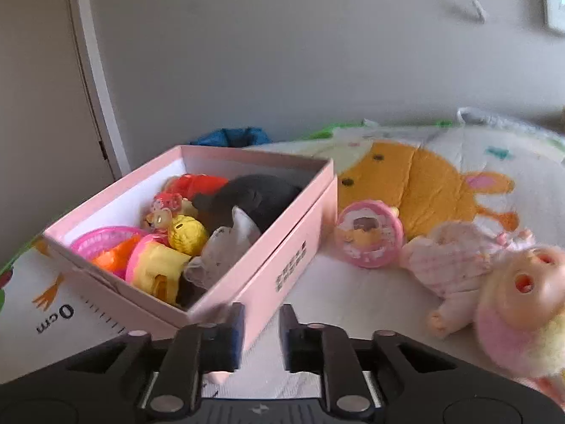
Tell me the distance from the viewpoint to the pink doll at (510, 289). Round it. 13 cm.
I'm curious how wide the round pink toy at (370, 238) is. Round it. 6 cm.
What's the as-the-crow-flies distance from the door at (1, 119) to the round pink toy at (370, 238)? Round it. 144 cm.
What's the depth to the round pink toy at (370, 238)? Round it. 25 cm.
